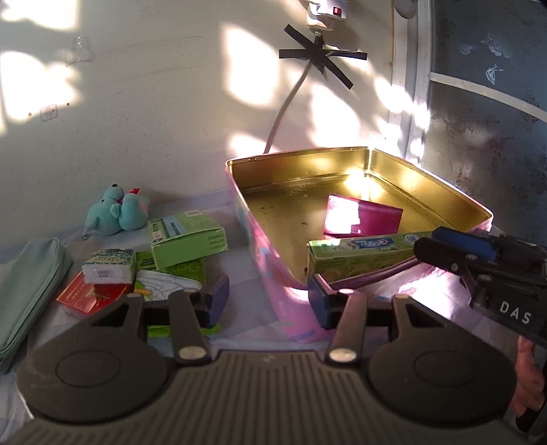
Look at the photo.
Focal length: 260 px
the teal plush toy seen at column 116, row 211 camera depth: 33 centimeters.
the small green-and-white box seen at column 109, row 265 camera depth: 22 centimeters.
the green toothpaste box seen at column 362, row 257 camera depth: 24 centimeters.
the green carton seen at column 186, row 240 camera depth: 25 centimeters.
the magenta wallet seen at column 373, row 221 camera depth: 30 centimeters.
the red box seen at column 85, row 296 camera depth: 22 centimeters.
